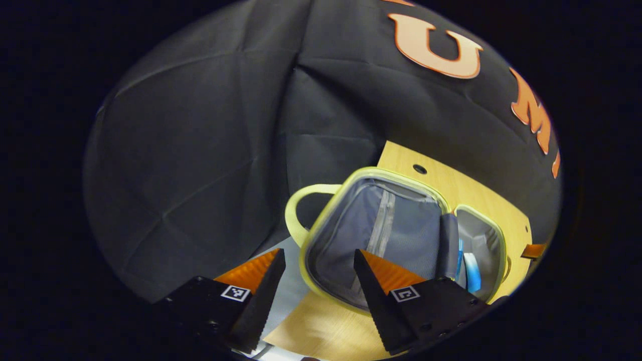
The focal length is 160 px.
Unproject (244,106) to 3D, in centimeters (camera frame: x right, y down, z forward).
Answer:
(-21.9, -25.3, 37.1)

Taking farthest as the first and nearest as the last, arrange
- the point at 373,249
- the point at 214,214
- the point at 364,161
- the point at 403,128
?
the point at 364,161, the point at 403,128, the point at 214,214, the point at 373,249

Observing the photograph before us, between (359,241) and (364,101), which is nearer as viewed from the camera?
(359,241)

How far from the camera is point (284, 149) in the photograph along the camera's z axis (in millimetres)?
678

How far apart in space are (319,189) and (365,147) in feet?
1.524

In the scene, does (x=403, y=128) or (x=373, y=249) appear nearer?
(x=373, y=249)

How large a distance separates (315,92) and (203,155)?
0.489 metres

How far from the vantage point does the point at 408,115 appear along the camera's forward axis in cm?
49.3

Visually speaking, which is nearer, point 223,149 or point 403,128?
point 223,149

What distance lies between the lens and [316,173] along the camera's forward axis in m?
0.761

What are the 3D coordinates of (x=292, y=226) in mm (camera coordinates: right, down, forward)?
(-46, 76, 241)

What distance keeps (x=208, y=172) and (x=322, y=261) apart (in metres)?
0.398

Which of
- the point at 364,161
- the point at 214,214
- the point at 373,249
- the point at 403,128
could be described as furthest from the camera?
the point at 364,161

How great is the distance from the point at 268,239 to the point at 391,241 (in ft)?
2.470

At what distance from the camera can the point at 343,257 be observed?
215 millimetres

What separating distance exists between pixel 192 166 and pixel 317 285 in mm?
415

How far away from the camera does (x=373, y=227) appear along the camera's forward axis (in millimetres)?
268

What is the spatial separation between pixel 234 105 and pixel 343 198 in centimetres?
39.1

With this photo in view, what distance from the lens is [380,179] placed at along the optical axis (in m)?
0.348

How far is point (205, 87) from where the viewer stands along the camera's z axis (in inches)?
9.33

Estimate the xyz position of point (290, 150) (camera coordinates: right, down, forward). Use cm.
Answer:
(-13.9, -16.9, 69.4)

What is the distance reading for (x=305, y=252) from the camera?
0.628 ft

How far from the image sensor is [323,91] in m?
0.545
